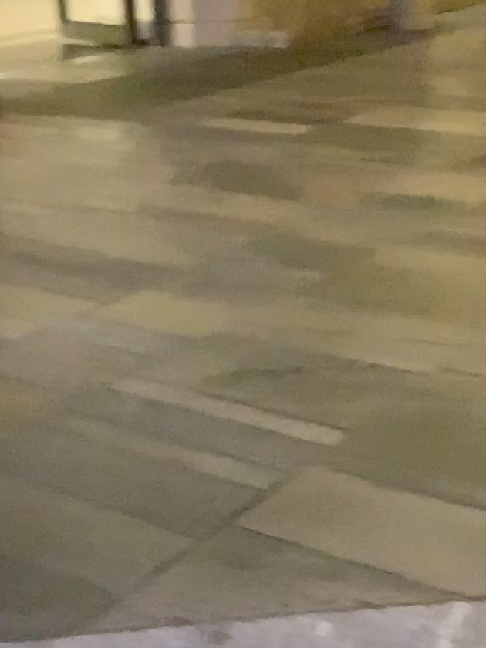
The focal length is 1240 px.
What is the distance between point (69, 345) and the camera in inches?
89.3

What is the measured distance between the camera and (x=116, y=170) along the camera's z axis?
3.55 meters

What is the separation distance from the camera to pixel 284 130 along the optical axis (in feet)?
13.2

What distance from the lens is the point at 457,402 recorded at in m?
1.93

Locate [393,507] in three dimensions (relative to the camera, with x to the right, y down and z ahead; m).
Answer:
(0.20, 0.24, 1.63)

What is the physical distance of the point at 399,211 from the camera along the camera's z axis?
9.99 ft

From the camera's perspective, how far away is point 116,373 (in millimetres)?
2121

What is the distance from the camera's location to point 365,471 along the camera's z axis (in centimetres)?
172

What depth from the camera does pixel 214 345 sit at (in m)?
2.23

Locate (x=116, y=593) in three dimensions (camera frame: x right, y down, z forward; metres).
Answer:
(-0.15, 0.32, 1.47)

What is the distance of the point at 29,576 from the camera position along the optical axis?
1.51 meters
